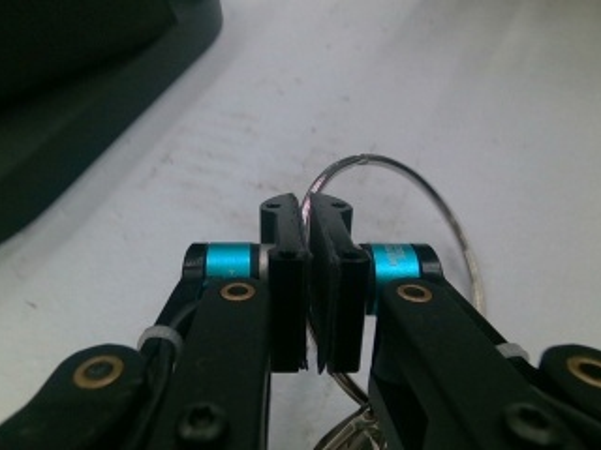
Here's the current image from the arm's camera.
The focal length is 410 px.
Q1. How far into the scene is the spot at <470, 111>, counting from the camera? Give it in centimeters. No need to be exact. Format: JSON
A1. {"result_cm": 23}

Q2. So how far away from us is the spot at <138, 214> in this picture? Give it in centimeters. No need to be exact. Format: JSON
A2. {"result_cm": 19}

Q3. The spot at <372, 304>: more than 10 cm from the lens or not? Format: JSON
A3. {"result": false}

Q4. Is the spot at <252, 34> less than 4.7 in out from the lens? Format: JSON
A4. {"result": false}

